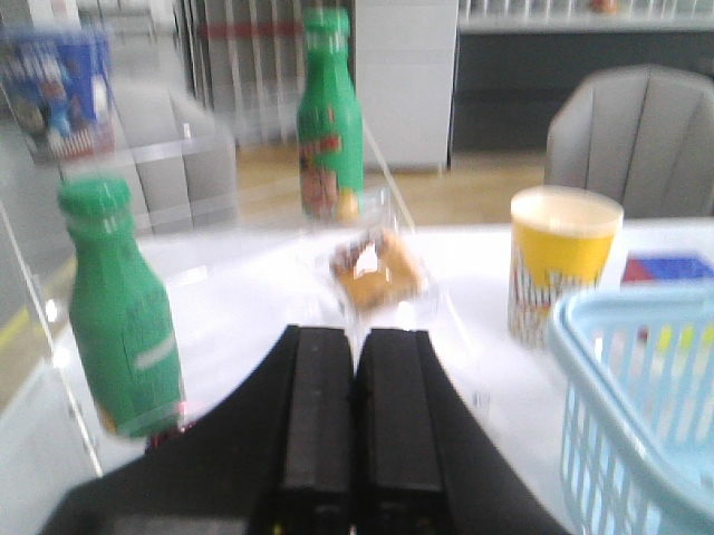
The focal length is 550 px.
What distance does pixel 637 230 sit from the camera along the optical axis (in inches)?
38.05

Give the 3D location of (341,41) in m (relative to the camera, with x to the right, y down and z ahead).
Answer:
(-0.014, -0.178, 0.487)

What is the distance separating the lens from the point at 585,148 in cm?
166.8

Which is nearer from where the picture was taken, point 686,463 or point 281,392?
point 281,392

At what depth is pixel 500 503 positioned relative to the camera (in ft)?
0.224

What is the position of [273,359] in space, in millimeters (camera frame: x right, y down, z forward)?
(-15, 21, 100)

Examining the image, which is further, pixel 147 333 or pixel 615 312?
pixel 615 312

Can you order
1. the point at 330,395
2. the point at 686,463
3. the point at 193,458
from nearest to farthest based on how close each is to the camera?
1. the point at 193,458
2. the point at 330,395
3. the point at 686,463

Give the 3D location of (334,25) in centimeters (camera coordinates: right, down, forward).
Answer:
(-2.1, -19.0, 47.8)

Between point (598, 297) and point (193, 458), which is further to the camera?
point (598, 297)

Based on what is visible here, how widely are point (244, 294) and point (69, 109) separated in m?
0.415

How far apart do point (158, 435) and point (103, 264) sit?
13.2cm

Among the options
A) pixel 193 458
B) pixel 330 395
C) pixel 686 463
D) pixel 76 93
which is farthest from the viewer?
pixel 686 463

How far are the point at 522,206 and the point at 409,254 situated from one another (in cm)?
17.5

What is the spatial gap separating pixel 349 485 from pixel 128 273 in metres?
0.336

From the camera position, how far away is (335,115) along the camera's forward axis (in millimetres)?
506

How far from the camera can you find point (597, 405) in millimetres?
342

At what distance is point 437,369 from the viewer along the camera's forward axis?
99 millimetres

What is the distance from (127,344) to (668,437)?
18.50 inches

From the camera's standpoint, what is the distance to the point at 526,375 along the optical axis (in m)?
0.638

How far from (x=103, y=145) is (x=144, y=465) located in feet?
1.441

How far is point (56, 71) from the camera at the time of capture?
1.372ft

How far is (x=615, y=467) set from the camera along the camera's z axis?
369mm
